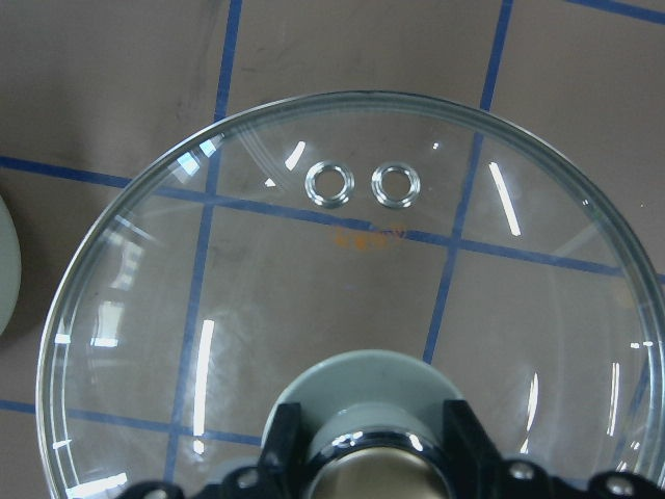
The spot at x=386, y=446 — depth?
(A) 0.125 m
(B) 0.067 m
Answer: (A) 0.125 m
Find the real distance, not the image one, between the spot at x=344, y=261 and the spot at x=286, y=326.
(A) 0.080 m
(B) 0.045 m
(C) 0.025 m
Answer: (A) 0.080 m
Give me the range from the camera to the spot at x=80, y=49.
(A) 0.416 m
(B) 1.210 m
(C) 0.709 m
(D) 2.065 m
Answer: (A) 0.416 m
Estimate how far from the lens the spot at x=529, y=27 is.
(A) 0.433 m
(B) 0.246 m
Answer: (A) 0.433 m
Is the spot at x=30, y=77 less than 0.6 m away from where the picture was taken?
(A) No
(B) Yes
Answer: (B) Yes
Tell me the distance between the camera and the spot at x=290, y=230.
(A) 0.890 m
(B) 0.416 m
(C) 0.195 m
Answer: (B) 0.416 m
